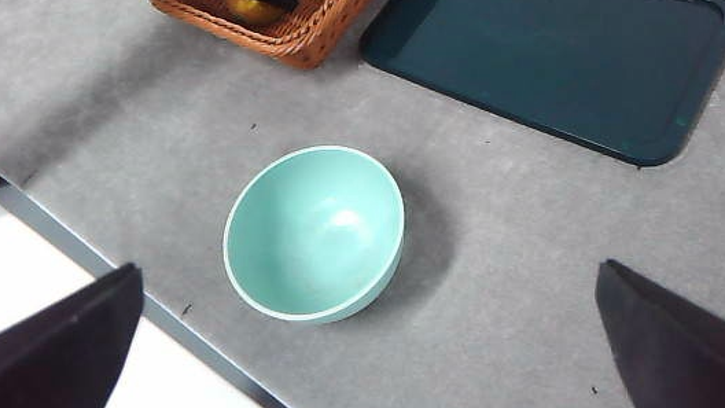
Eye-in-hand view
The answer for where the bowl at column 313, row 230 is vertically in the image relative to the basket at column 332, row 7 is down.
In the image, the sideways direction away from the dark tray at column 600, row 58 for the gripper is left.
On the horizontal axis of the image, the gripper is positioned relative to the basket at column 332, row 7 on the right.
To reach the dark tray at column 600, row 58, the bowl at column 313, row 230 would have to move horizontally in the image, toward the right.
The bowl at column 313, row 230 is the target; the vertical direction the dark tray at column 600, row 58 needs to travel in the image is down.
